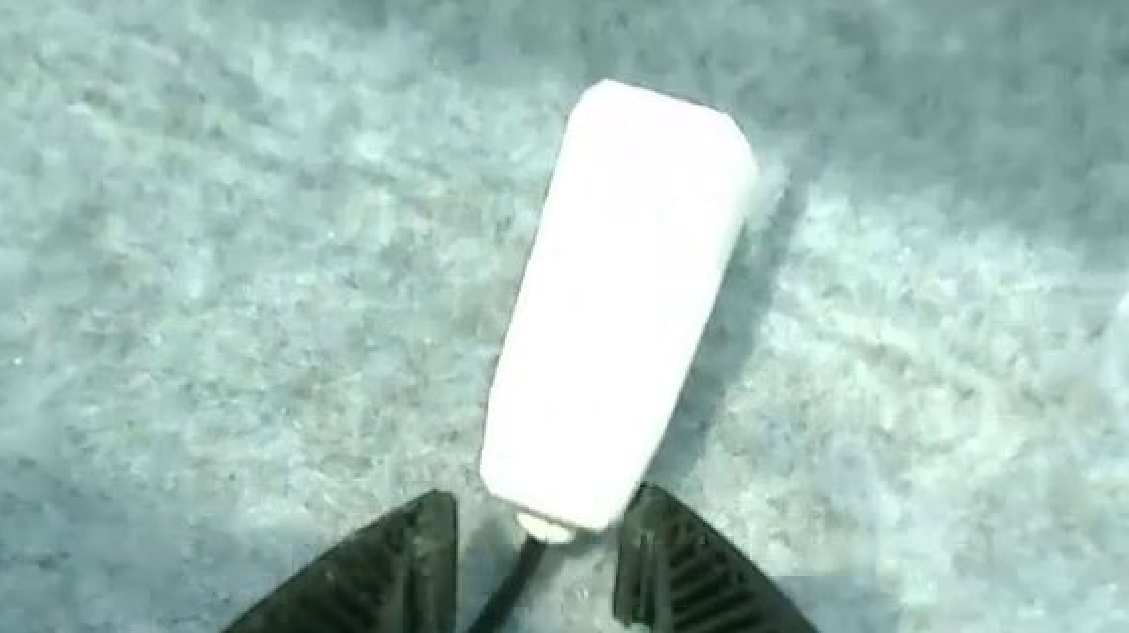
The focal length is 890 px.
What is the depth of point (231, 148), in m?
0.13
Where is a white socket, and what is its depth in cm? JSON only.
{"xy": [626, 304], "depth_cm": 11.0}
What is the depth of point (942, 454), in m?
0.13
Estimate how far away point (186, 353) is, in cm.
13.7
